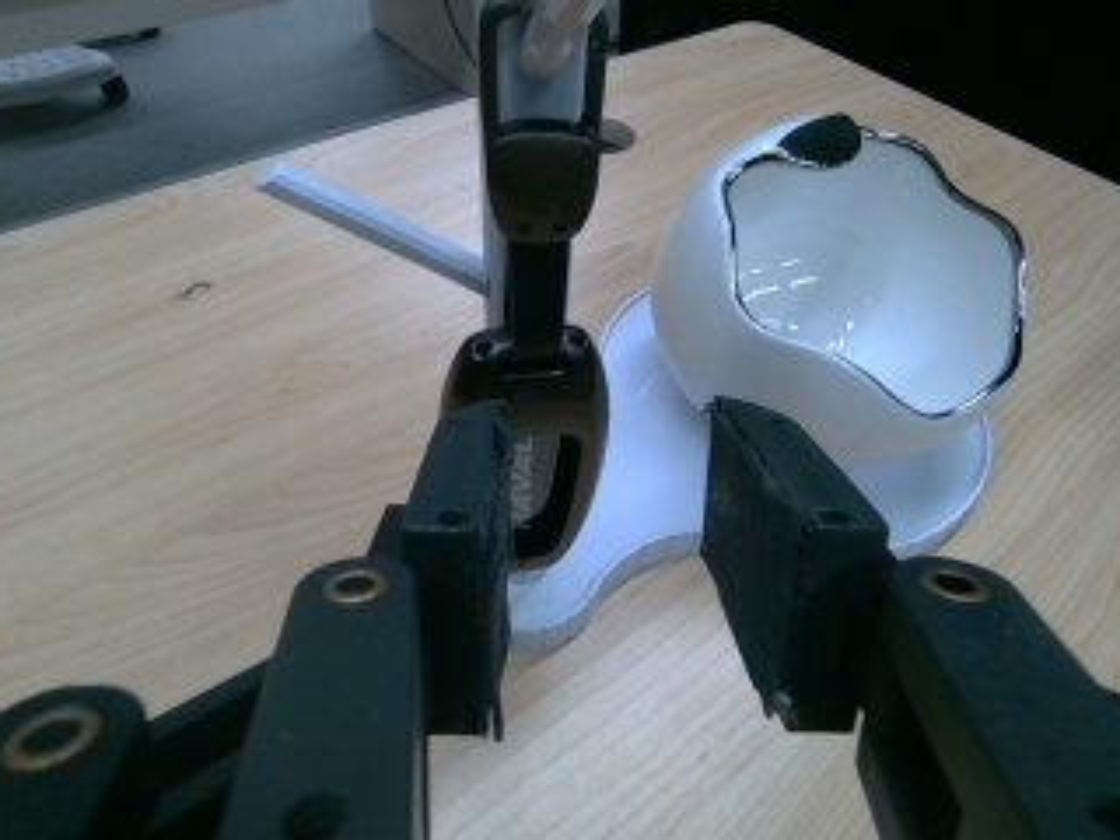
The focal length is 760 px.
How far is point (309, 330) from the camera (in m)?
0.358
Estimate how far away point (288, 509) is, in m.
0.290
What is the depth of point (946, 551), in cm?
29.4
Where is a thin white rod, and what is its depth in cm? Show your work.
Position in the image: (369, 218)
Edge pixels: (260, 170), (485, 276)
Size in the image = √((485 − 260)² + (276 − 170)²) = 249 px
Real size ≈ 5.1 cm
Depth = focal length × real size ÷ size in the image = 760 × 5.1 ÷ 249 = 15.6 cm
